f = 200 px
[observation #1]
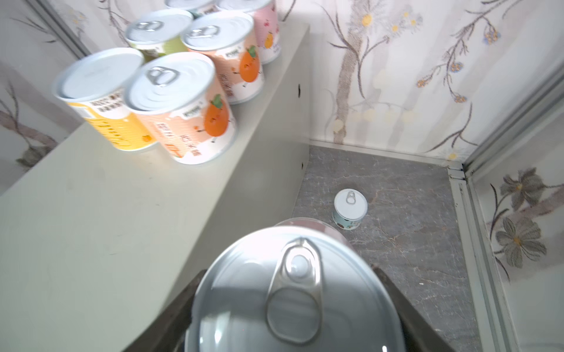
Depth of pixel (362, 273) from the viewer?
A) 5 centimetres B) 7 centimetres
B) 7 centimetres
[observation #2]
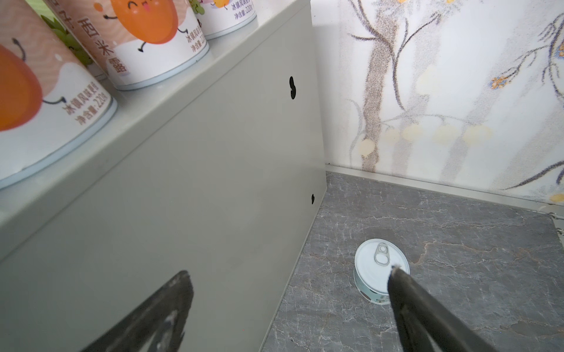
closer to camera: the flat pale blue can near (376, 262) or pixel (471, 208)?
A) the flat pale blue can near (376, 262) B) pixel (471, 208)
A) the flat pale blue can near (376, 262)
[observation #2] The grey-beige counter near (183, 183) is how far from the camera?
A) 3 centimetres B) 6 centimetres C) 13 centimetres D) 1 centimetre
C) 13 centimetres
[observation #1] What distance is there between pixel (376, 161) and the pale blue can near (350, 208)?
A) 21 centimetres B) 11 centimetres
A) 21 centimetres
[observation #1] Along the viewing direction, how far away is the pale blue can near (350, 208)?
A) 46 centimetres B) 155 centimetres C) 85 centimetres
A) 46 centimetres
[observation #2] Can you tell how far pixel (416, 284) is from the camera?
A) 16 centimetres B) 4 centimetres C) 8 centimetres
C) 8 centimetres
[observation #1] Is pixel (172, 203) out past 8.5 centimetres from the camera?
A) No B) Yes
B) Yes
